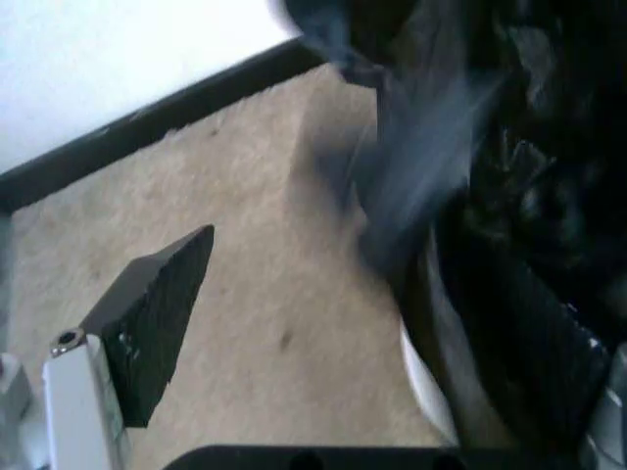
The camera is separated from the surface at (168, 129) by 52 centimetres.
Measured from the camera, the surface at (222, 201) is 48 centimetres away.
The distance from the camera to the surface at (198, 390) comes out to 39 centimetres.
Looking through the camera, the surface at (175, 95) is about 49 centimetres away.
